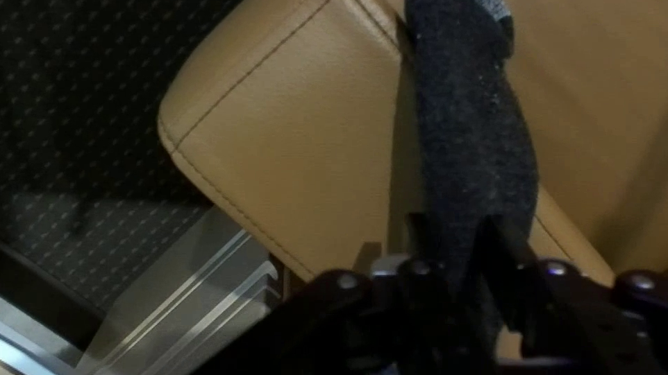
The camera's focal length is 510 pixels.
Find the sock. Give the pixel, then the depth in cm. It may not be in the frame, in which case answer "none".

column 471, row 123, 17.6 cm

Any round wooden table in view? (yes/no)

No.

Give the 3D distance separating point column 593, row 37 and point column 563, row 180.

12.5 cm.

